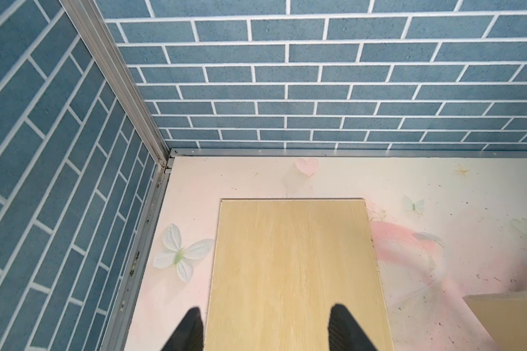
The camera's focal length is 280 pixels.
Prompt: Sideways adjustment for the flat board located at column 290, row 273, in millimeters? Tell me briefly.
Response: I'd say 44 mm to the right.

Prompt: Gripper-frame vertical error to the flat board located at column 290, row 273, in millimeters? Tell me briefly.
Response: It's 320 mm down in the gripper's frame.

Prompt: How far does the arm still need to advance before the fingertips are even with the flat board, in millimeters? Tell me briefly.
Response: I'd say 291 mm.

